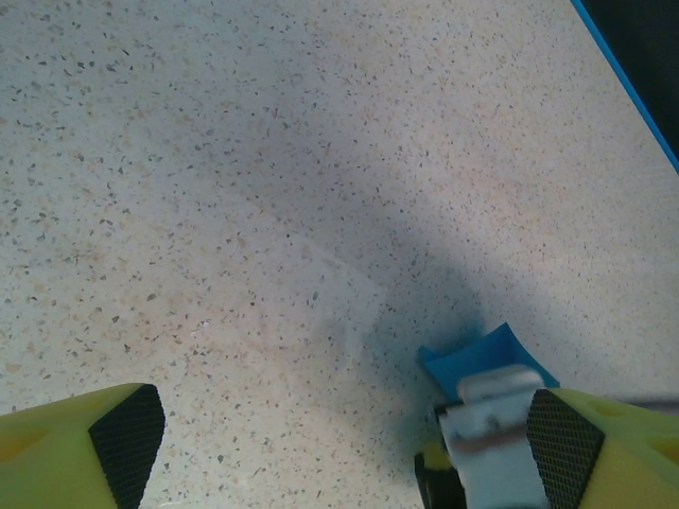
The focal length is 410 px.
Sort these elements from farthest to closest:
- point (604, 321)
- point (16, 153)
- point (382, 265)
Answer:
1. point (604, 321)
2. point (382, 265)
3. point (16, 153)

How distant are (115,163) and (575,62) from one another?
0.453 metres

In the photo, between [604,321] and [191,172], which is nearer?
[191,172]

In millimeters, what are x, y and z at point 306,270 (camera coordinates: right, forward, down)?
(-21, 255, 10)

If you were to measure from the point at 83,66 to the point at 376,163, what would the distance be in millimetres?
175

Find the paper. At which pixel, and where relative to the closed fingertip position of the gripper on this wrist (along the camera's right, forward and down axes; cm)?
(483,355), offset (10.9, 22.3, 4.4)

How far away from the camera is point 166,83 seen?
8.36 inches

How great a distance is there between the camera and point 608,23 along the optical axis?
456mm

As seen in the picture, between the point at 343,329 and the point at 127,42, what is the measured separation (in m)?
0.199

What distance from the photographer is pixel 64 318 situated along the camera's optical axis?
7.36 inches

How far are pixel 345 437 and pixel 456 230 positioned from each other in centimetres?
17.6

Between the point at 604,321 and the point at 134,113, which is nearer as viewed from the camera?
the point at 134,113

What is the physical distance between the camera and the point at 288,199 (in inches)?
9.83

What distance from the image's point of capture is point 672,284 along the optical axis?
566 mm

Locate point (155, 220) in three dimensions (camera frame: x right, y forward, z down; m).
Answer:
(-0.093, 0.209, -0.017)

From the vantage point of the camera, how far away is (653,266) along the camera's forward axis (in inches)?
20.95

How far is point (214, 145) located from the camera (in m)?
0.226

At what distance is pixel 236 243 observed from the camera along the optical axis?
9.12 inches
